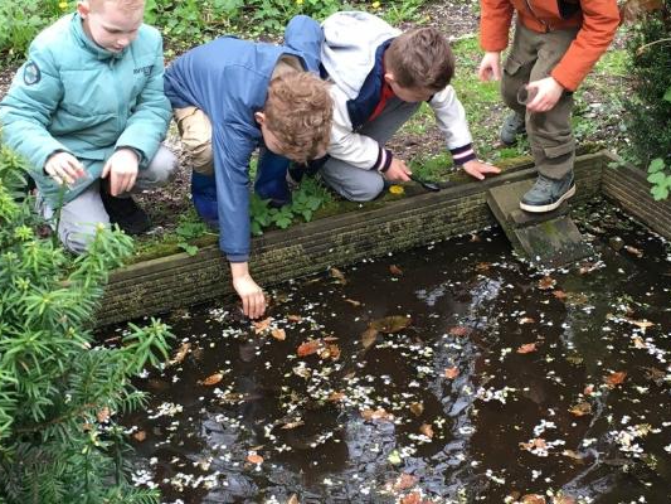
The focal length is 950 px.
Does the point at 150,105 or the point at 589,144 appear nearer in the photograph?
the point at 150,105

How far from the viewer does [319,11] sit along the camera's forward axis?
6233 mm

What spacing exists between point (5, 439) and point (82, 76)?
227 centimetres

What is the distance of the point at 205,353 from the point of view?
12.1 ft

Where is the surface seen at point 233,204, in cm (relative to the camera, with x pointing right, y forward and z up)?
(-39, 366, 18)

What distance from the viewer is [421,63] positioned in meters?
3.62

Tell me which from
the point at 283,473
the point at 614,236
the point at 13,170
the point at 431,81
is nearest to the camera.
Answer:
the point at 13,170

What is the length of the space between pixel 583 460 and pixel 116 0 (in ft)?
7.52

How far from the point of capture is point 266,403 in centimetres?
342

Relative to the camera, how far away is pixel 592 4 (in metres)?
3.71

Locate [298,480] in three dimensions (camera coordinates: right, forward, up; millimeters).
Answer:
(-117, 3057, -735)

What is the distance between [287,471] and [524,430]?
0.83m

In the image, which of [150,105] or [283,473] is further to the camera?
[150,105]

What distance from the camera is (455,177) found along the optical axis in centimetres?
443

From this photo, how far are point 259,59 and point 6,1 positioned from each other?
9.78ft

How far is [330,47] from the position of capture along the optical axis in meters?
3.92

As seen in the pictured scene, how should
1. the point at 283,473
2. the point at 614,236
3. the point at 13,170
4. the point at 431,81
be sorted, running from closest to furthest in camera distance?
the point at 13,170 → the point at 283,473 → the point at 431,81 → the point at 614,236

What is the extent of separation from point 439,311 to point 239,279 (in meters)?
0.84

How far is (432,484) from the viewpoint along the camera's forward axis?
9.87 ft

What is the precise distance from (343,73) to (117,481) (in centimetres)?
214

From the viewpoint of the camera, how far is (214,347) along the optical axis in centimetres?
373

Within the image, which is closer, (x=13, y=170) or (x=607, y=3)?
(x=13, y=170)

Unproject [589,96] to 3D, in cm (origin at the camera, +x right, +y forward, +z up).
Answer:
(142, 525, 87)
